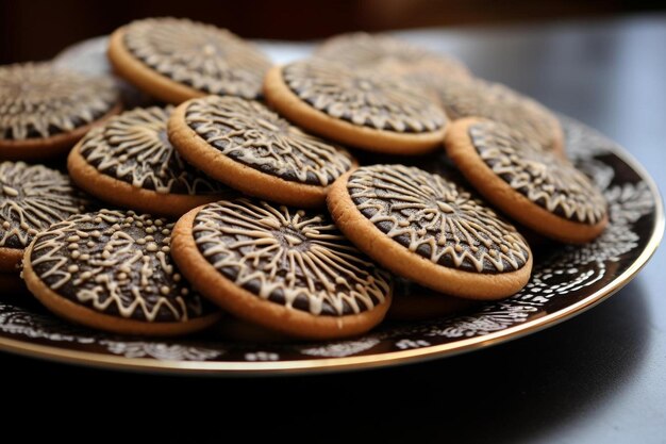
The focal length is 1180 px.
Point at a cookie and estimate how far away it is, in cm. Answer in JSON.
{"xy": [281, 268], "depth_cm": 32.3}
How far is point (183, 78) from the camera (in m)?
0.407
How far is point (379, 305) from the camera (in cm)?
32.7
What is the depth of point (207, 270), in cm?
31.7
